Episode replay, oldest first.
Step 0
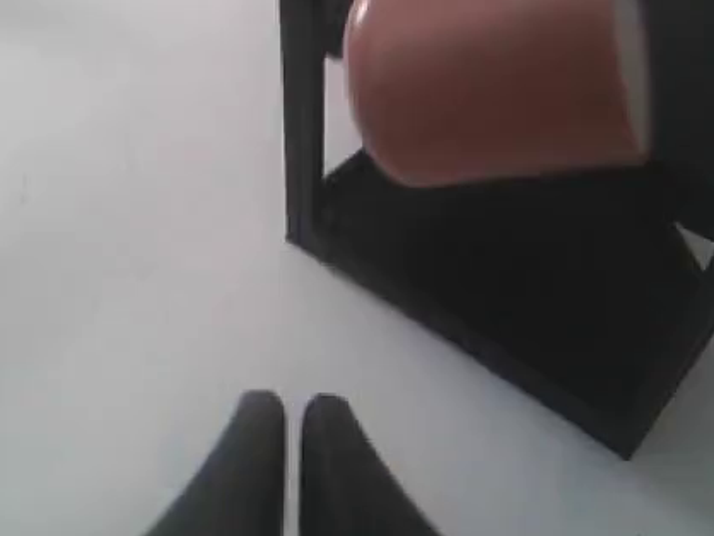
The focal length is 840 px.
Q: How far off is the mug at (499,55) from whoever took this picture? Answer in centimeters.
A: The distance from the camera to the mug at (499,55) is 26.8 centimetres.
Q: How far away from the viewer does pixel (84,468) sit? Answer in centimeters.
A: From the viewpoint of this photo, pixel (84,468) is 40.9 centimetres away.
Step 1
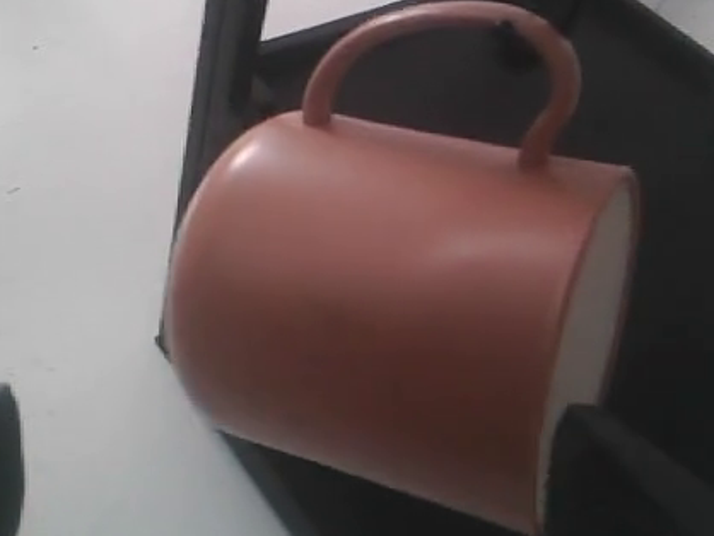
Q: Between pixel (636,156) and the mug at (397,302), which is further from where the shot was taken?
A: Between the mug at (397,302) and pixel (636,156), the greater distance from the camera belongs to pixel (636,156).
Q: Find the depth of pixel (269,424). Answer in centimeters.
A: As far as I can tell, pixel (269,424) is 19.5 centimetres from the camera.
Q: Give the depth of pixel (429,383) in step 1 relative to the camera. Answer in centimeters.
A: Seen from the camera, pixel (429,383) in step 1 lies at a depth of 17.1 centimetres.
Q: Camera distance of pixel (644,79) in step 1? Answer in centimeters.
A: In camera coordinates, pixel (644,79) in step 1 has a depth of 37.8 centimetres.
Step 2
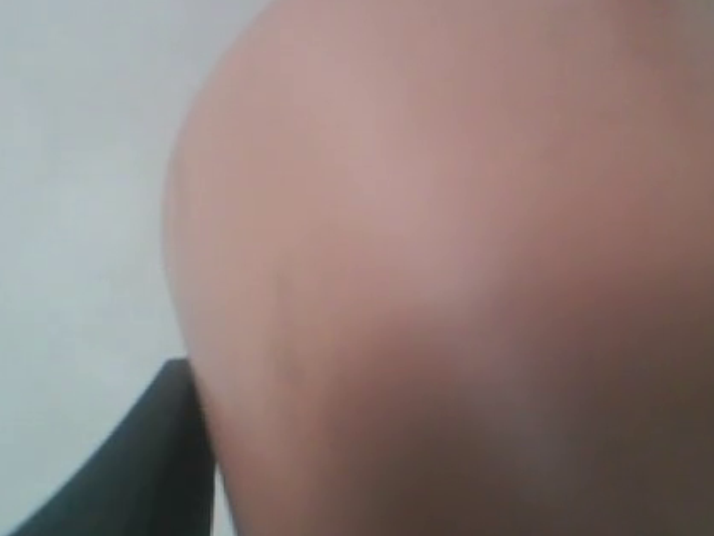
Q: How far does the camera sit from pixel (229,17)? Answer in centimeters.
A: The scene depth at pixel (229,17) is 11.2 centimetres.
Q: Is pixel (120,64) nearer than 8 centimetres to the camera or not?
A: No
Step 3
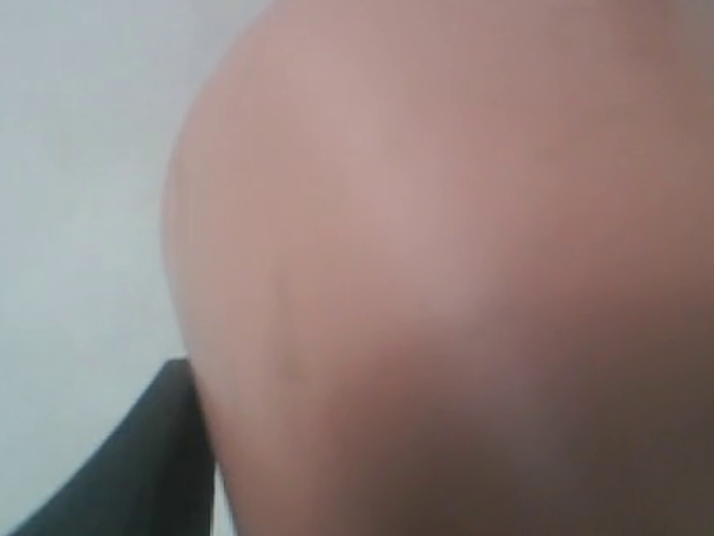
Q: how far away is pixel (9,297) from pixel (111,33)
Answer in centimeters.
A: The distance from pixel (111,33) to pixel (9,297) is 4.9 centimetres.
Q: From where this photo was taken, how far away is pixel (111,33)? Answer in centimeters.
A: Measured from the camera, pixel (111,33) is 10.9 centimetres away.
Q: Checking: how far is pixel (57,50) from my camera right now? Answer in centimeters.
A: The distance between the camera and pixel (57,50) comes out to 10.9 centimetres.
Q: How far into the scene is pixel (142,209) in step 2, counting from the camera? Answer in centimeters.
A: Seen from the camera, pixel (142,209) in step 2 lies at a depth of 12.8 centimetres.
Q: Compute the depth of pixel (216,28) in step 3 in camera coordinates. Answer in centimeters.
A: Pixel (216,28) in step 3 has a depth from the camera of 11.2 centimetres.
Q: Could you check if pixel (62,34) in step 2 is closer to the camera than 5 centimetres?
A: No
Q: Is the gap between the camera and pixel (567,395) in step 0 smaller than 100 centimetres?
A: Yes
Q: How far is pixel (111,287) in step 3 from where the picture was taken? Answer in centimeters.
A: The depth of pixel (111,287) in step 3 is 13.6 centimetres.
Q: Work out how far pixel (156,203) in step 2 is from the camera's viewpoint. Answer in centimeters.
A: Looking through the camera, pixel (156,203) in step 2 is about 12.8 centimetres away.
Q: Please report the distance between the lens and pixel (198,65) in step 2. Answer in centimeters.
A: Looking through the camera, pixel (198,65) in step 2 is about 11.6 centimetres away.
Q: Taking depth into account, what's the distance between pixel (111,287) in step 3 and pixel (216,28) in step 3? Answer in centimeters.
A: A string stretched from pixel (111,287) in step 3 to pixel (216,28) in step 3 would measure 4.8 centimetres.
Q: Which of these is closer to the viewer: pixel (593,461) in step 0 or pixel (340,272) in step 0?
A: Looking at pixel (593,461) in step 0 and pixel (340,272) in step 0, what sits nearer the lens is pixel (593,461) in step 0.
